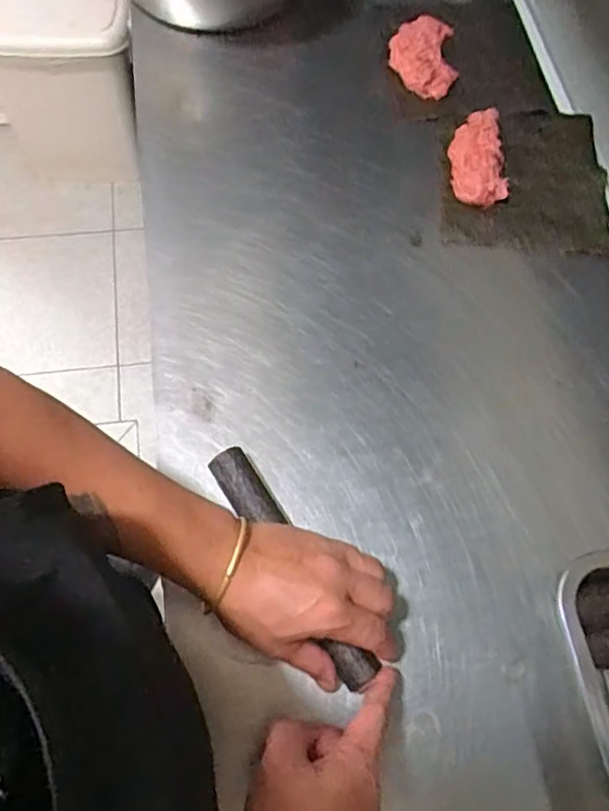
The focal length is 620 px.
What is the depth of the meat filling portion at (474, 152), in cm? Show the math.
Edges: (474, 112), (487, 208)
True size ≈ 10.4 cm
Apparent size = √((487 - 474)² + (208 - 112)²) = 97 px
Depth = focal length · true size / apparent size = 620 · 10.4 / 97 = 66.5 cm
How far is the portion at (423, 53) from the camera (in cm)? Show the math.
Edges: (424, 14), (424, 100)
True size ≈ 10.0 cm
Apparent size = 100 - 14 = 86 px
Depth = focal length · true size / apparent size = 620 · 10.0 / 86 = 72.1 cm
